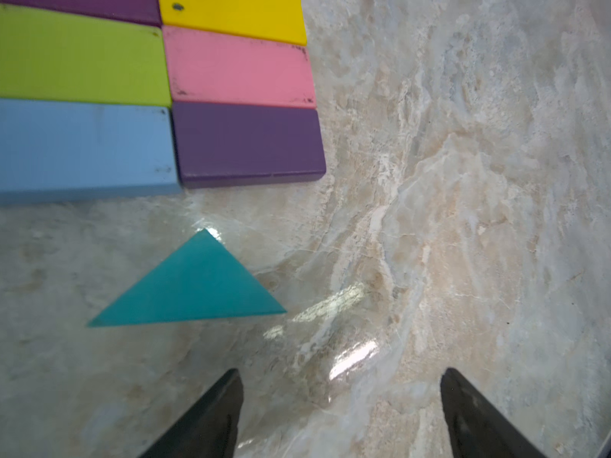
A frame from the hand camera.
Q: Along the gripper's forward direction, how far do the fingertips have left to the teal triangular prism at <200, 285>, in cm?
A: The teal triangular prism at <200, 285> is 2.5 centimeters ahead.
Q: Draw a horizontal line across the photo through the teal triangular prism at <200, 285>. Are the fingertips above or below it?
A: The fingertips appear below the teal triangular prism at <200, 285> in the photo.
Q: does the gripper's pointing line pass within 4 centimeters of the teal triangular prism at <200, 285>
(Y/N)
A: N
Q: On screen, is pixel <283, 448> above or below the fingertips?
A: In the picture, pixel <283, 448> is below the fingertips.
